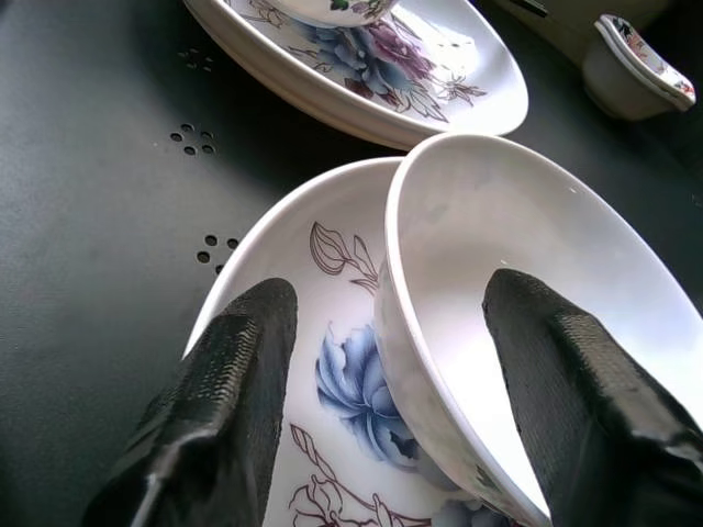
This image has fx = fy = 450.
farther of the point at (113,244) and the point at (166,119):
point at (166,119)
farther of the point at (620,65) and the point at (495,292):
point at (620,65)
farther of the point at (358,414) and the point at (402,37):
point at (402,37)
sensor-to-point at (580,401) distance (m):
0.06
